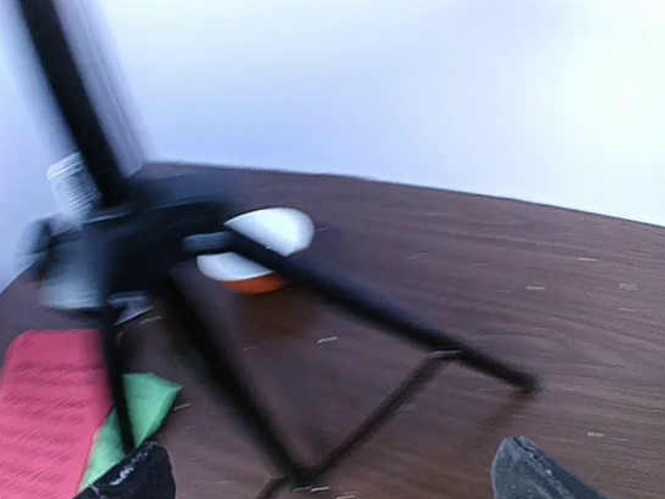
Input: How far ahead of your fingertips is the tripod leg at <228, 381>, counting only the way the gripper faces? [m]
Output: 0.075 metres.
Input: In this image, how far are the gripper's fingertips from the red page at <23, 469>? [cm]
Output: 42.9 centimetres.
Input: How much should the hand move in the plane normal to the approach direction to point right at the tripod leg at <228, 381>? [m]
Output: Left: 0.046 metres; down: 0.038 metres.
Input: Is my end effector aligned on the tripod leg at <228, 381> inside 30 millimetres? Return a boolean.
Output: false
